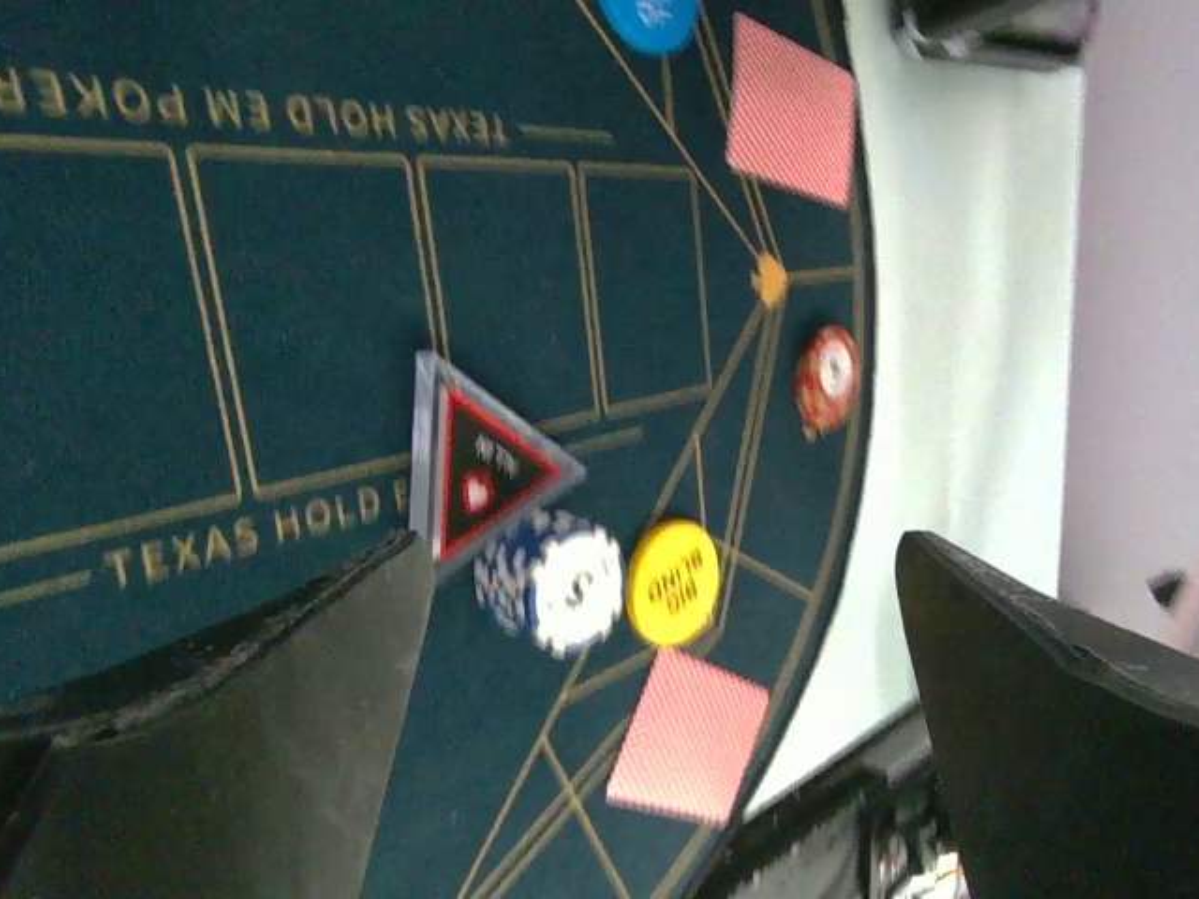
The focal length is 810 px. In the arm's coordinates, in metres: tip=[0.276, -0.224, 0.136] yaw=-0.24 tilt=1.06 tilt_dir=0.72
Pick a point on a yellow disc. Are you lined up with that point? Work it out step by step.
Yellow disc: at (673, 579)
Where the gripper would land, going straight down: (356, 485)
Gap right in the picture ≈ 0.129 m
Gap up in the picture ≈ -0.050 m
Picture right, in the arm's axes = (cos(yaw), sin(yaw)) = (cos(-0.24), sin(-0.24)) = (0.971, -0.238)
Picture up, in the arm's axes = (-sin(yaw), cos(yaw)) = (0.238, 0.971)
Move = gap right * picture right + gap up * picture up = 0.129 * (0.971, -0.238) + (-0.050) * (0.238, 0.971) = (0.113, -0.079) m
New position = tip + move = (0.276, -0.224) + (0.113, -0.079) = (0.389, -0.303) m
Length of the move = sqrt(0.113^2 + (-0.079)^2) = 0.138 m
Lined up (within 0.02 m)? 0.138 >= 0.02, so no
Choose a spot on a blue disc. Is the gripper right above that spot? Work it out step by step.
Blue disc: at (645, 36)
Where the gripper would land, going straight down: (356, 485)
Gap right in the picture ≈ 0.112 m
Gap up in the picture ≈ 0.158 m
Picture right, in the arm's axes = (cos(yaw), sin(yaw)) = (cos(-0.24), sin(-0.24)) = (0.971, -0.238)
Picture up, in the arm's axes = (-sin(yaw), cos(yaw)) = (0.238, 0.971)
Move = gap right * picture right + gap up * picture up = 0.112 * (0.971, -0.238) + 0.158 * (0.238, 0.971) = (0.146, 0.127) m
New position = tip + move = (0.276, -0.224) + (0.146, 0.127) = (0.422, -0.097) m
Length of the move = sqrt(0.146^2 + 0.127^2) = 0.194 m
Lined up (within 0.02 m)? 0.194 >= 0.02, so no
